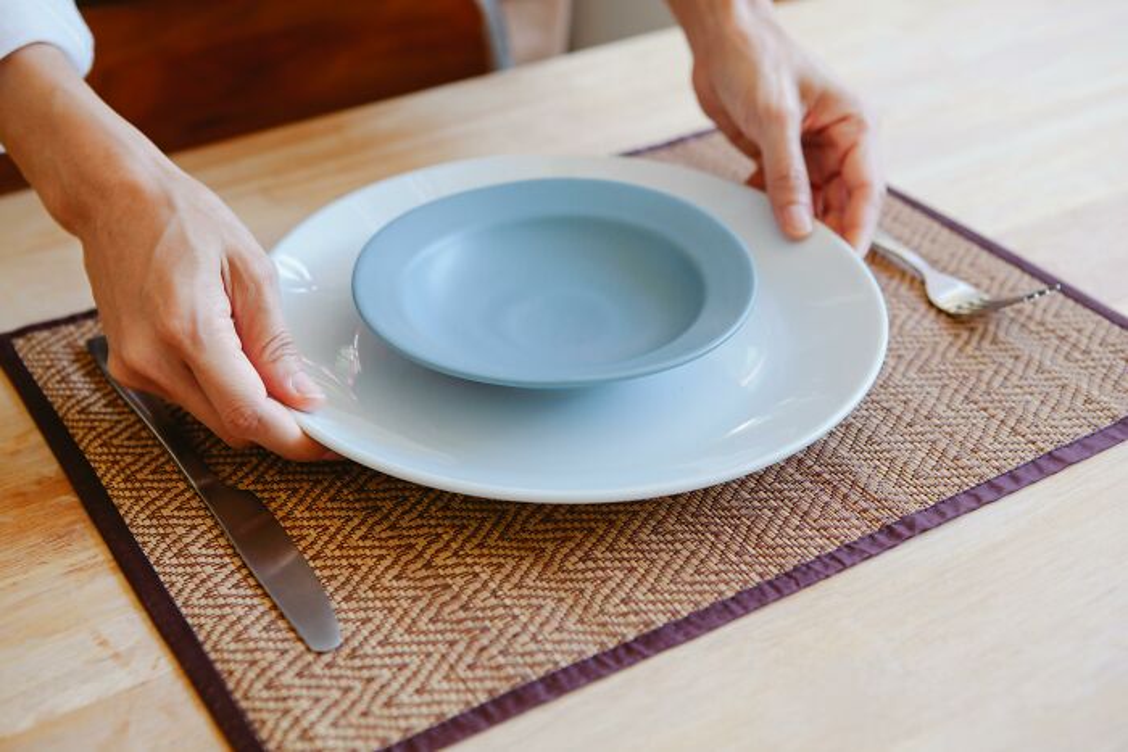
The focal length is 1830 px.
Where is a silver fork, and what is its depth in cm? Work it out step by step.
Position in the image: (948, 284)
Edges: (874, 248), (1054, 292)
Size in the image = √((1054 − 874)² + (292 − 248)²) = 185 px
Real size ≈ 9.0 cm
Distance from the camera = focal length × real size / size in the image = 1830 × 9.0 / 185 = 89.0 cm
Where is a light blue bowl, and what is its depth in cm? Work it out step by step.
Position in the image: (553, 282)
Edges: (353, 285), (753, 279)
Size in the image = √((753 − 353)² + (285 − 279)²) = 400 px
Real size ≈ 18.5 cm
Distance from the camera = focal length × real size / size in the image = 1830 × 18.5 / 400 = 84.6 cm
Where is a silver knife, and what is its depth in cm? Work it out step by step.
Position in the image: (240, 524)
Edges: (92, 340), (337, 643)
Size in the image = √((337 − 92)² + (643 − 340)²) = 390 px
Real size ≈ 15.7 cm
Distance from the camera = focal length × real size / size in the image = 1830 × 15.7 / 390 = 73.7 cm
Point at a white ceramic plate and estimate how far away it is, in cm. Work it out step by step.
Position in the image: (597, 422)
Edges: (302, 350), (877, 364)
Size in the image = √((877 − 302)² + (364 − 350)²) = 575 px
Real size ≈ 24.5 cm
Distance from the camera = focal length × real size / size in the image = 1830 × 24.5 / 575 = 78.0 cm
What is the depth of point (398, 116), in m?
1.11
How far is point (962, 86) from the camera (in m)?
1.14
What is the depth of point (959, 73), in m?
1.16
